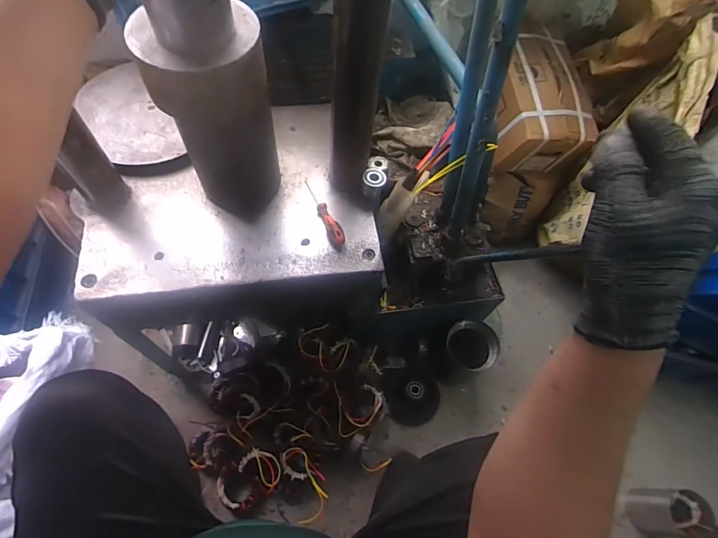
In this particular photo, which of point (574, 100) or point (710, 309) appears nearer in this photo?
point (710, 309)

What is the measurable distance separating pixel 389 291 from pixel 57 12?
0.63 m

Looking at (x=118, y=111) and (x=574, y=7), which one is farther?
(x=574, y=7)

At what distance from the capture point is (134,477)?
458 millimetres

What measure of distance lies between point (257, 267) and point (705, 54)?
0.87 meters

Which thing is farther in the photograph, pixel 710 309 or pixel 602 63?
pixel 602 63

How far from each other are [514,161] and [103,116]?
90.8 centimetres

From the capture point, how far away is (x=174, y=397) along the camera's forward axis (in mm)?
912

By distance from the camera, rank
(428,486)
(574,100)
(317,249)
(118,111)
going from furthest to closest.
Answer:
(574,100)
(118,111)
(317,249)
(428,486)

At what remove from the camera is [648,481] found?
43.60 inches

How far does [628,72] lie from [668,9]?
17.3cm

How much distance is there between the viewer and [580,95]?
1023 mm

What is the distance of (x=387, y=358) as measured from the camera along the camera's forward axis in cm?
96.0

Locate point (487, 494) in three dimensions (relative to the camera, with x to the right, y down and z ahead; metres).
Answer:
(0.119, 0.211, 0.354)

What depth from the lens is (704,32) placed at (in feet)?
2.43

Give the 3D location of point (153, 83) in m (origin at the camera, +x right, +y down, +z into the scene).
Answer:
(-0.235, -0.210, 0.453)

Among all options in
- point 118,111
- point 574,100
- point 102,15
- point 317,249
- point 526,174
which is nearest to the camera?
point 102,15

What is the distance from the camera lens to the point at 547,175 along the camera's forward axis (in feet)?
3.45

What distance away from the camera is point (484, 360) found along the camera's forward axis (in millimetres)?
897

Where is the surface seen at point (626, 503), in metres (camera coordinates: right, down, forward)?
(0.630, 0.557, 0.904)

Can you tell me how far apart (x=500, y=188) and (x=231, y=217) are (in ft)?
2.52

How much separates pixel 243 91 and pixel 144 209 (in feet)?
0.95

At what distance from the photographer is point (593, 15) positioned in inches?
47.53
